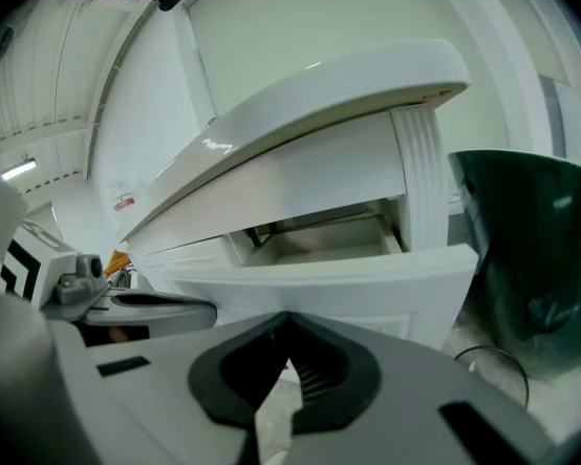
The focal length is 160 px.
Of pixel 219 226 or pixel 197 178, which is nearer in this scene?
pixel 197 178

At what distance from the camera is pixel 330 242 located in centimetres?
32.2

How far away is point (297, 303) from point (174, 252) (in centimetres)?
38.3

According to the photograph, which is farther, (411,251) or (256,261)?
(256,261)

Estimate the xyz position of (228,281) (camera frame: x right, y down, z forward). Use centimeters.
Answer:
(-5.3, 4.1, 12.7)

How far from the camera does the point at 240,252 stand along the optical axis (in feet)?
0.970

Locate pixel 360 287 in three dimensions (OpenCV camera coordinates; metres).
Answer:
(0.044, 0.034, 0.091)

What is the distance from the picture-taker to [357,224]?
28.5 cm

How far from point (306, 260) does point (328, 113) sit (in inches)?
10.01

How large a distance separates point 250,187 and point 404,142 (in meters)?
0.188

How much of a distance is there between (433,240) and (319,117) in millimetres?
185

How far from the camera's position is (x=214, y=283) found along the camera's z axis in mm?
132

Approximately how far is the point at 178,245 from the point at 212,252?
0.116 meters

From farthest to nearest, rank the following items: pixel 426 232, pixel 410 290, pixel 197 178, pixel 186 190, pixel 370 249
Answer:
pixel 370 249 > pixel 186 190 > pixel 197 178 > pixel 426 232 > pixel 410 290

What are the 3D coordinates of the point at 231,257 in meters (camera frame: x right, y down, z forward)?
(-0.110, 0.046, 0.284)

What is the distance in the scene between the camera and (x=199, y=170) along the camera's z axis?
0.181m

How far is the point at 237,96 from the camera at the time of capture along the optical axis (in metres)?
0.704

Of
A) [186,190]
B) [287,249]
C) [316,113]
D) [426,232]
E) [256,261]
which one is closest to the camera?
[316,113]

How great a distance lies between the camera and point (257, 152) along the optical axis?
17.9 centimetres

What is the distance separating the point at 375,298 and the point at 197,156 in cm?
23.3

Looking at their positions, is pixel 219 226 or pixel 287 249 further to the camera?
pixel 287 249

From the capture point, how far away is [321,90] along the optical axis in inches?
4.16

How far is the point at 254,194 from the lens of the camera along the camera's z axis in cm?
21.0
